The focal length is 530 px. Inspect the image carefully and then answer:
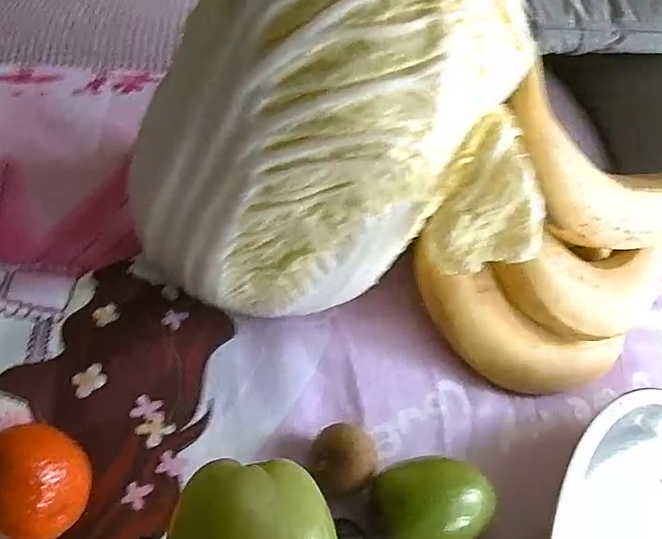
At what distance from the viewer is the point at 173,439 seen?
18.2 centimetres

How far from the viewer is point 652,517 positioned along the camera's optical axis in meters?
0.239

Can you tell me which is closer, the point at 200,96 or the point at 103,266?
the point at 200,96

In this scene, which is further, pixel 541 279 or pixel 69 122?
pixel 69 122

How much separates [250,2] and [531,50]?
91mm

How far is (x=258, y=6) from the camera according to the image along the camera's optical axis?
13.2cm

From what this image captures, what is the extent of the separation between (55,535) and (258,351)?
11.1 centimetres

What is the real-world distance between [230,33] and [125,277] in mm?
128

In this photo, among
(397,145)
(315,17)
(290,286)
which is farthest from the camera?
(290,286)

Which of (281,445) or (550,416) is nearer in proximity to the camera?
(281,445)

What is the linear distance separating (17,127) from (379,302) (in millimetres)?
228

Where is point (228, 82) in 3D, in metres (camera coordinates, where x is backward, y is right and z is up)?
(-0.144, -0.027, 0.055)

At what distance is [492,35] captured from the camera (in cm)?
14.1

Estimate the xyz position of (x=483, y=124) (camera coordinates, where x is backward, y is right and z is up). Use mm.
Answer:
(-163, 49, 49)

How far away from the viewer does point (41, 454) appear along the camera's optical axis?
0.451 ft

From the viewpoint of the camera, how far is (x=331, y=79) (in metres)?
0.137

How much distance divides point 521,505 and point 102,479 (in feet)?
0.595

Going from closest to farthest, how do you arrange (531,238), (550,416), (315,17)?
(315,17) → (531,238) → (550,416)

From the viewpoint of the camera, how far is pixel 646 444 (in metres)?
0.256

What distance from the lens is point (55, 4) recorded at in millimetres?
400

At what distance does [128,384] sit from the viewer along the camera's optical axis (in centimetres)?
19.1

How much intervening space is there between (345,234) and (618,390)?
0.736ft

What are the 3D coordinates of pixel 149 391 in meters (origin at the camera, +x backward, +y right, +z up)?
(-0.192, -0.070, -0.046)
